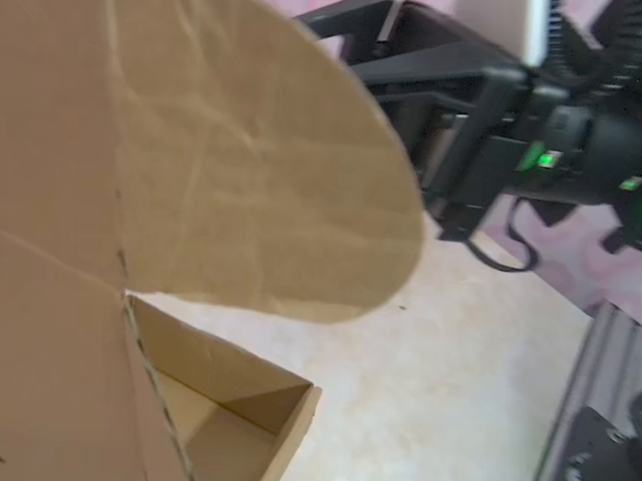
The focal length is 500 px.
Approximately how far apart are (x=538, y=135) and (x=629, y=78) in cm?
5.8

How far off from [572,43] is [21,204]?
237 mm

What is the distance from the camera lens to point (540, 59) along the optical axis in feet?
0.733

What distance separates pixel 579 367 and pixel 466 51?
0.555 meters

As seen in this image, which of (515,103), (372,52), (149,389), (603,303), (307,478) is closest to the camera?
(149,389)

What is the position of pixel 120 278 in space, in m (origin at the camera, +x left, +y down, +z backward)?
(0.029, 0.005, -0.068)

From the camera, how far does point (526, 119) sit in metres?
0.210

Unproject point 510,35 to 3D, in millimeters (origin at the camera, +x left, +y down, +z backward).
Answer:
(-68, -71, -223)

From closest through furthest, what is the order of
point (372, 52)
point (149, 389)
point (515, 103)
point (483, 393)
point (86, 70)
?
point (86, 70) < point (149, 389) < point (515, 103) < point (372, 52) < point (483, 393)

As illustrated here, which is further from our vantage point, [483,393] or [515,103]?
[483,393]

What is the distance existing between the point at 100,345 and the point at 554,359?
25.79 inches

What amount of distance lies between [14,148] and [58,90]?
14 mm

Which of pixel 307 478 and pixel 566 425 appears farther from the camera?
pixel 566 425

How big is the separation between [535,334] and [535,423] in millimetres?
131

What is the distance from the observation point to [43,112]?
6.0 cm

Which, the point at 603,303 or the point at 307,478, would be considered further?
the point at 603,303

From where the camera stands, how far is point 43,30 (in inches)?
2.17

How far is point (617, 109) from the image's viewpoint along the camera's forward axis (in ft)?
0.882

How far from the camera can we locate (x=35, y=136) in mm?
63

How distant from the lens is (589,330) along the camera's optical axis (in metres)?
0.722

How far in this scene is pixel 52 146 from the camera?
6.3 centimetres

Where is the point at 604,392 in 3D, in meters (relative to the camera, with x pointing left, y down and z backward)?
(-0.312, 0.168, -0.650)

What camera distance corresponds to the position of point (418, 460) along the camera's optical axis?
46.3 cm
